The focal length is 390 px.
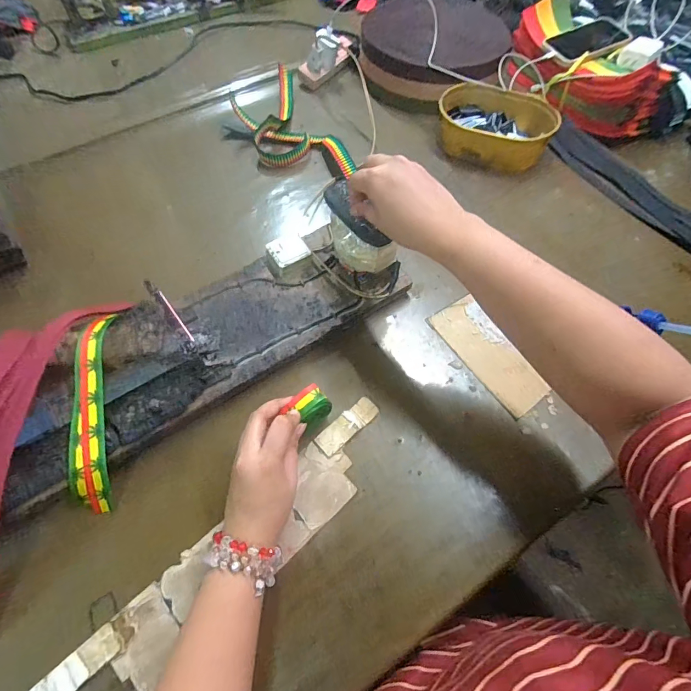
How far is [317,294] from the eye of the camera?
489 mm

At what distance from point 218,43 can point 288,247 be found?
59.4cm

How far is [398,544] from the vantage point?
1.252 feet

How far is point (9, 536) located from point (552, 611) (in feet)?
1.885

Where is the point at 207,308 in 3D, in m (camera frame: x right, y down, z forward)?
(-0.169, -0.044, 0.475)

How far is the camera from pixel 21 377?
37.1cm

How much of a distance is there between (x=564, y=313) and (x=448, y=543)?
0.248 metres

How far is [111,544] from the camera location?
379 millimetres

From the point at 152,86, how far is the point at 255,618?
86.8 centimetres

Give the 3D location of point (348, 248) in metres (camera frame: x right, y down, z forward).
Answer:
(0.003, -0.111, 0.450)

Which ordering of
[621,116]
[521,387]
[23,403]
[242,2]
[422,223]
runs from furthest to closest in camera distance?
[242,2]
[621,116]
[521,387]
[23,403]
[422,223]

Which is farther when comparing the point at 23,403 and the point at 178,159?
the point at 178,159

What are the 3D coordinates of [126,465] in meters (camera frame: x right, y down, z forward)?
(-0.224, 0.124, 0.395)

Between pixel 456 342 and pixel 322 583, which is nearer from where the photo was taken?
pixel 322 583

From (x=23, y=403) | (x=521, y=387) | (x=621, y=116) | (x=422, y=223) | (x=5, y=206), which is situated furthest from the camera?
(x=621, y=116)

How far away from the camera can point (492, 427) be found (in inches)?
17.08

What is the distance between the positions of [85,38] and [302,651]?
3.586 ft

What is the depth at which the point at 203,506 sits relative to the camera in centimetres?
40.5

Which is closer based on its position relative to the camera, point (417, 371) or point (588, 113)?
point (417, 371)

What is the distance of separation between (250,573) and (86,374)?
0.815ft

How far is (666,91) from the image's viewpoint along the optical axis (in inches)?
24.51

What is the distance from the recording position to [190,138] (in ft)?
2.211

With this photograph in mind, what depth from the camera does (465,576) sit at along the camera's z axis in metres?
0.369
